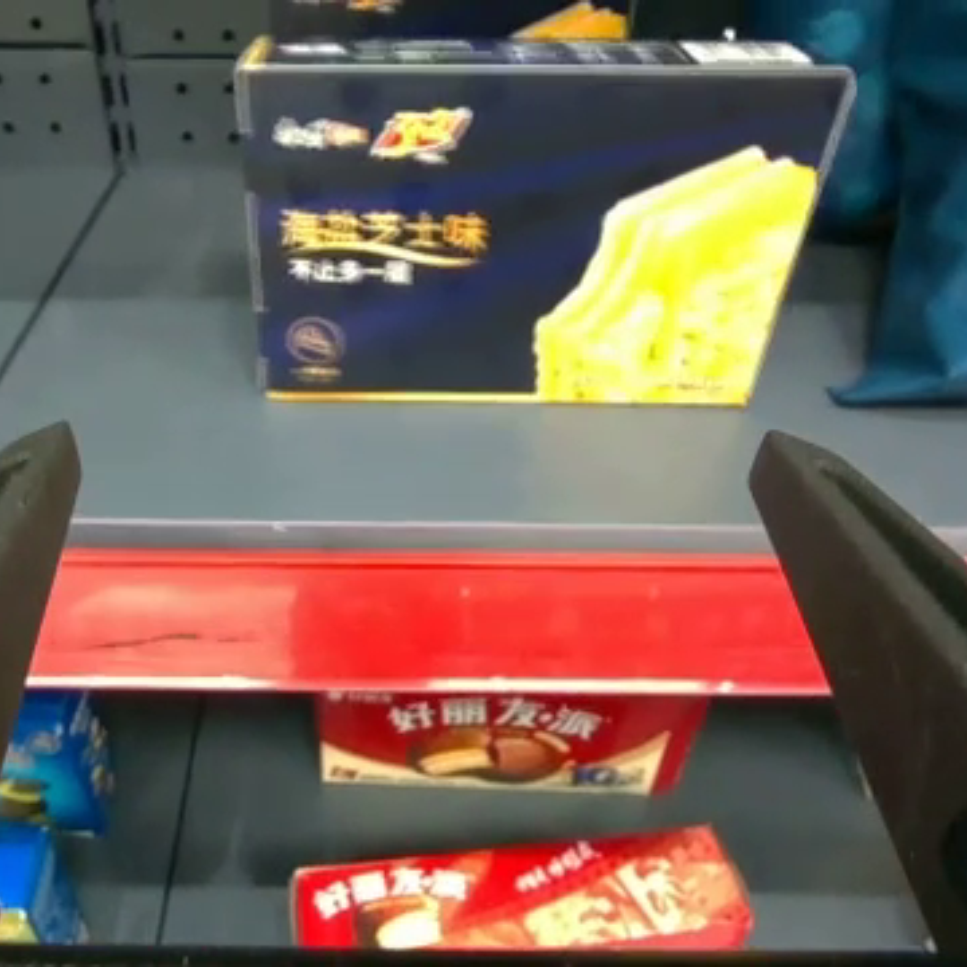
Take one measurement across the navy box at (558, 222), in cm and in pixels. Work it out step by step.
Actual span ≈ 16.0 cm
Opposite edges: (252, 219), (808, 225)
Span in pixels = √((808 − 252)² + (225 − 219)²) = 556 px
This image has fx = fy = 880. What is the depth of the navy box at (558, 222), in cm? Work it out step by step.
Depth = focal length × actual span ÷ span in pixels = 880 × 16.0 ÷ 556 = 25.3 cm
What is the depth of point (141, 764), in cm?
63.7
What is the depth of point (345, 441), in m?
0.277
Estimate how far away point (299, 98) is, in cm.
23.4
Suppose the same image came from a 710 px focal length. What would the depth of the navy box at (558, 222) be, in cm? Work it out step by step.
Depth = focal length × actual span ÷ span in pixels = 710 × 16.0 ÷ 556 = 20.4 cm
